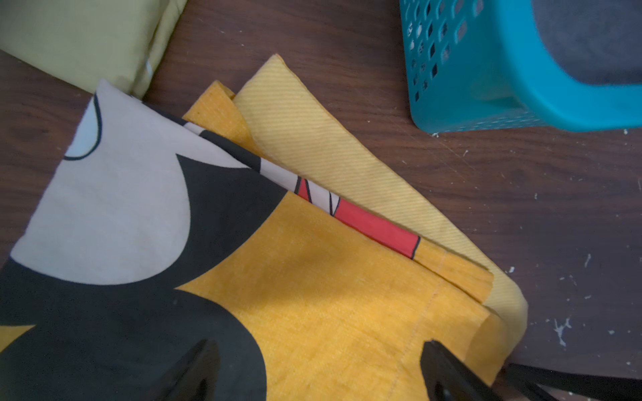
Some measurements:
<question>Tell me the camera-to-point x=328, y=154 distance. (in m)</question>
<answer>0.159 m</answer>
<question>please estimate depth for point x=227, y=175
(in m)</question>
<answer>0.134 m</answer>
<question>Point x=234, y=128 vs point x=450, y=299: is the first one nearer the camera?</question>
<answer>yes</answer>
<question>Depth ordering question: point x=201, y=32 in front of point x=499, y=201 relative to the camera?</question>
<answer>yes</answer>
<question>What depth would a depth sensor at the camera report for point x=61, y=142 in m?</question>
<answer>0.131 m</answer>
